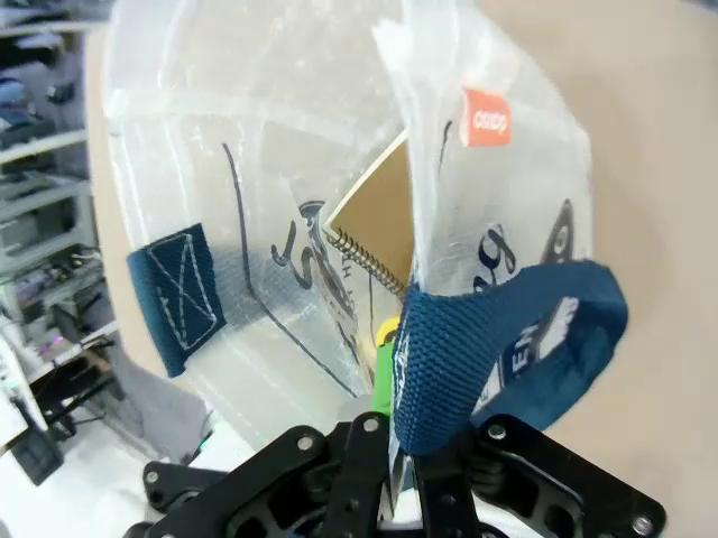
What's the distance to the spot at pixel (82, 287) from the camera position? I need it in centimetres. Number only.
211.4
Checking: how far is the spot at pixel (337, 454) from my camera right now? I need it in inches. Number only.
3.8
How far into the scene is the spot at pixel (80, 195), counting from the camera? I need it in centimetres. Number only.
178.7
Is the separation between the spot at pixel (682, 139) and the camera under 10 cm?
No
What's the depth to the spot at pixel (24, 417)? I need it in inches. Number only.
67.2
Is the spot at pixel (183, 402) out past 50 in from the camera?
Yes
